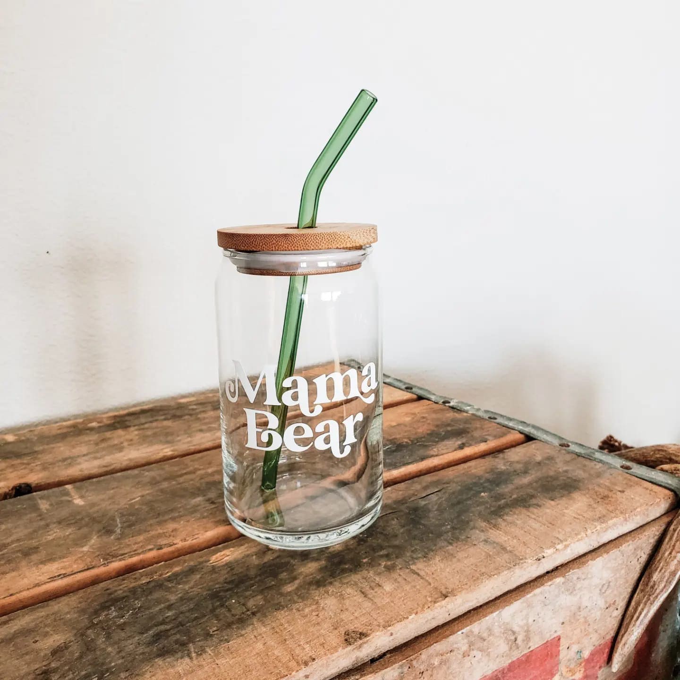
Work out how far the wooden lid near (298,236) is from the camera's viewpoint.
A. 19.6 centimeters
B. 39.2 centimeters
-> B.
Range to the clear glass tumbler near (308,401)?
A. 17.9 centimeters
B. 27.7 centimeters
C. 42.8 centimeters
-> C.
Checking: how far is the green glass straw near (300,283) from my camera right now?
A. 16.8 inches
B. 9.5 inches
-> A.
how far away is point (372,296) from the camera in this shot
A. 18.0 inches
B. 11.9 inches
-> A.
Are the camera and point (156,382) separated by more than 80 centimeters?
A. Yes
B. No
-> B.
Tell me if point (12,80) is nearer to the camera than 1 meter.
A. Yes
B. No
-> A.
